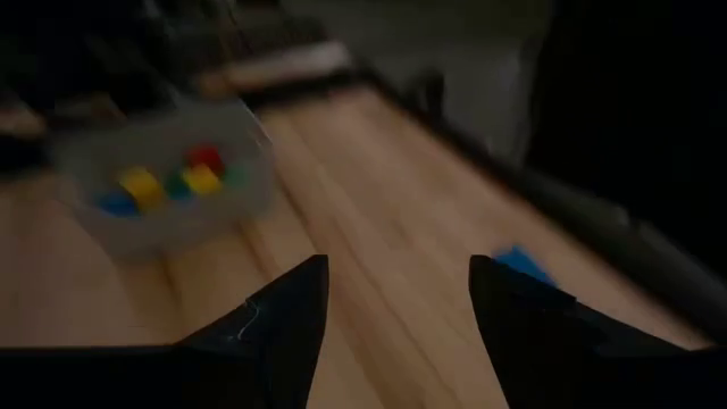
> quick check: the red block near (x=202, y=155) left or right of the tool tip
left
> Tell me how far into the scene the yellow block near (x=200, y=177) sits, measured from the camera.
around 41.4cm
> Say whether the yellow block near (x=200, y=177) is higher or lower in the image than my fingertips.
higher
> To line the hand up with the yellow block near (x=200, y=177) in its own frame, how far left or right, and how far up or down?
19.8cm to the left and 6.0cm down
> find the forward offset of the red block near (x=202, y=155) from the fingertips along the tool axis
around 34.3cm
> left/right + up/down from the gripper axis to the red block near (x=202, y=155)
21.0cm to the left and 4.3cm down
